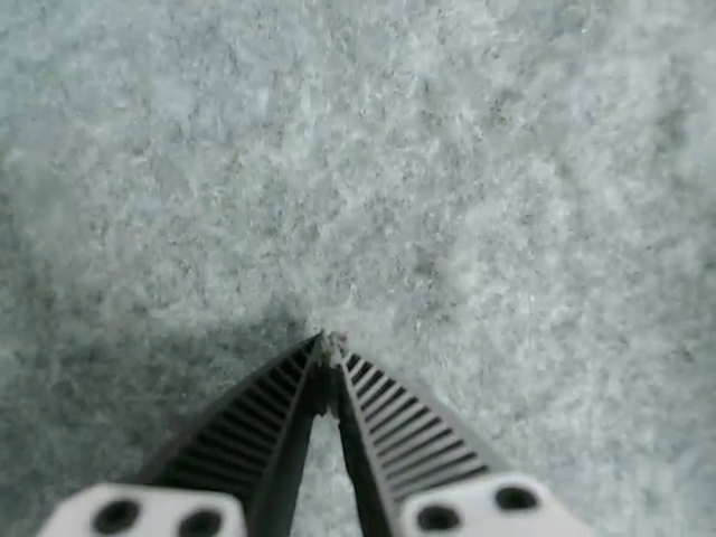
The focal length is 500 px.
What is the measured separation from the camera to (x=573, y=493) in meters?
0.12

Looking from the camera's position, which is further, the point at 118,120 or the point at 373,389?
the point at 118,120

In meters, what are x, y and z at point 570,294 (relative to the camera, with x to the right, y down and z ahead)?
(0.054, 0.007, 0.130)

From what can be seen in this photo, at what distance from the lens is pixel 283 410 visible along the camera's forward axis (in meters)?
0.10

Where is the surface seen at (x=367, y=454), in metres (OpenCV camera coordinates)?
(0.002, 0.032, 0.087)

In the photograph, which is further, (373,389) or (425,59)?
(425,59)

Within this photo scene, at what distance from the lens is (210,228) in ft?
0.44

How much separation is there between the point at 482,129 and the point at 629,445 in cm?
8.9

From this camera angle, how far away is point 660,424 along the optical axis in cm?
12.6

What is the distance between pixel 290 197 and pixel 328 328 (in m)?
0.04

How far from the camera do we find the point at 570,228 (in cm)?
13.2

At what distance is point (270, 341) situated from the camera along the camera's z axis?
13.0cm

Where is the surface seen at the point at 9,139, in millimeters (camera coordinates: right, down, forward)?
(-96, -35, 138)

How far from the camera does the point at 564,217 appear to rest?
0.13m

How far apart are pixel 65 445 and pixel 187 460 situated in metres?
0.06

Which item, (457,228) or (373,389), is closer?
(373,389)

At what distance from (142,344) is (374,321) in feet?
0.20

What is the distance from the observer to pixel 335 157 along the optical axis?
0.443ft

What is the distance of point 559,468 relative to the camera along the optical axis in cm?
12.6

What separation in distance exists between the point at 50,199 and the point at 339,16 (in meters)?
0.09
